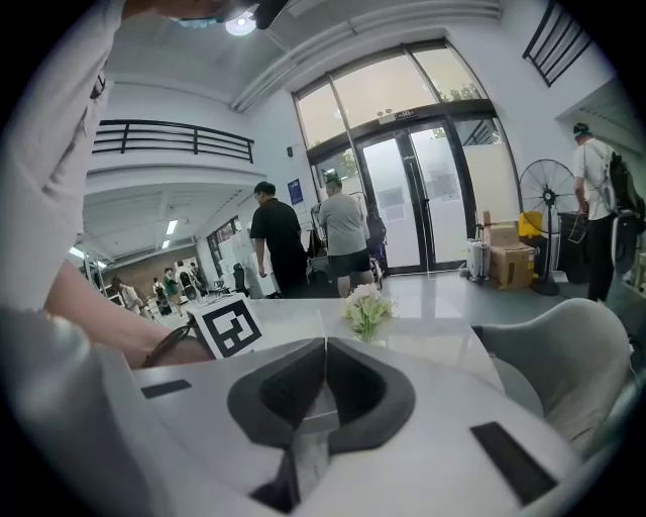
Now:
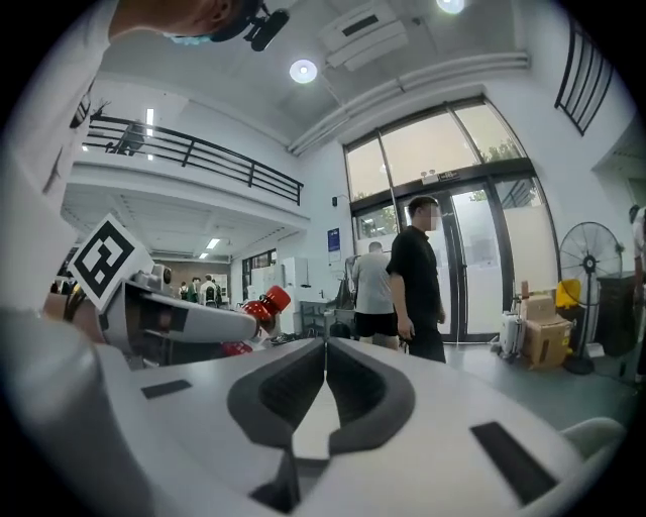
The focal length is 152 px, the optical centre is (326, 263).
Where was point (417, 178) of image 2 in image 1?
[373, 118]
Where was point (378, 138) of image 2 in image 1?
[329, 83]
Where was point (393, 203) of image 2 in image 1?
[351, 146]
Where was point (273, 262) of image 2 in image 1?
[237, 230]
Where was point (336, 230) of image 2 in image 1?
[296, 181]
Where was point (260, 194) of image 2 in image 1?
[209, 159]
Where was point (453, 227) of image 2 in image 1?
[413, 164]
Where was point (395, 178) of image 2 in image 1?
[351, 121]
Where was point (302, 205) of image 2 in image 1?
[255, 162]
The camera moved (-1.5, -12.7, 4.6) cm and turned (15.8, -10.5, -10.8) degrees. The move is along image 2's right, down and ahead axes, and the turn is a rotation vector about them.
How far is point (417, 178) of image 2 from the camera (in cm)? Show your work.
Same point in image 1: (373, 118)
Lens distortion: too large to triangulate
Estimated depth: about 231.1 cm
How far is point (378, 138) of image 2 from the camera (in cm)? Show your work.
Same point in image 1: (329, 83)
Lens distortion: too large to triangulate
Estimated depth: about 280.1 cm
